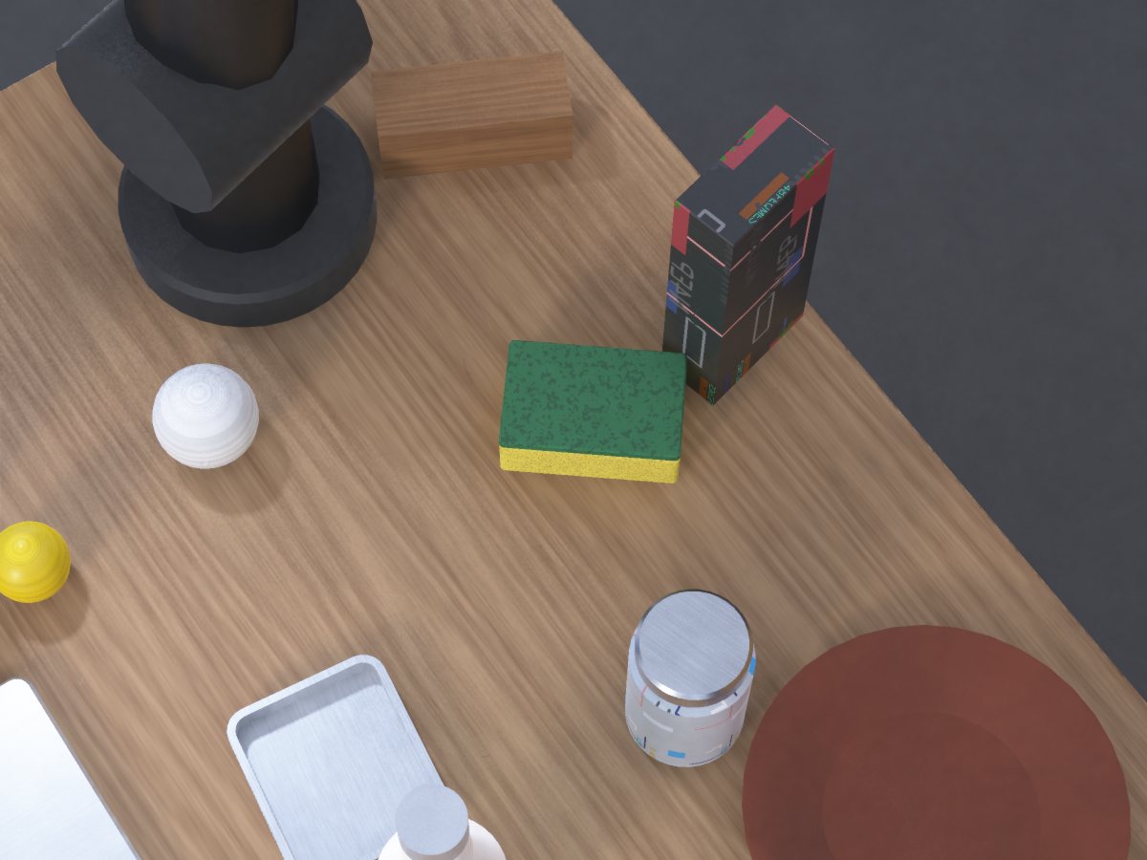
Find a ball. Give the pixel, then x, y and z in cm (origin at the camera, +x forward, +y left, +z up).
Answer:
(32, 562), at (123.9, 28.0, -6.8)

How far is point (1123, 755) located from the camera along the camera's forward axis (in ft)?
4.066

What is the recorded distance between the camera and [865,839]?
121.5cm

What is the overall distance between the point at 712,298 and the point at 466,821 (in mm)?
352

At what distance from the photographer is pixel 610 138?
1401mm

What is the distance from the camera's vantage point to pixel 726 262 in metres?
1.185

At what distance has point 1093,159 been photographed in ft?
7.285

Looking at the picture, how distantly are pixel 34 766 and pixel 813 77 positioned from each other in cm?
125.7

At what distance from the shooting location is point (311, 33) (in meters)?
1.199

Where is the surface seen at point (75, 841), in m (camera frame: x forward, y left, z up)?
(1.204, 0.250, -0.207)

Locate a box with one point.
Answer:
[745, 250]

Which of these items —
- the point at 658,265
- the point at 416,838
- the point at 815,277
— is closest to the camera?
the point at 416,838

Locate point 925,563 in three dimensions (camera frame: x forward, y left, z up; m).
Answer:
(1.285, -0.189, -0.072)

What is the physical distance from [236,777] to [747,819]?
263 mm

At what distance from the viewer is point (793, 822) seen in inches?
47.72

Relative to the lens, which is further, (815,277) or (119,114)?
(815,277)

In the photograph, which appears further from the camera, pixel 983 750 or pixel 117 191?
pixel 117 191

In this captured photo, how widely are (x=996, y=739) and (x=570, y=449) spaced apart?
0.269 metres

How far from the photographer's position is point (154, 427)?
1.281 metres
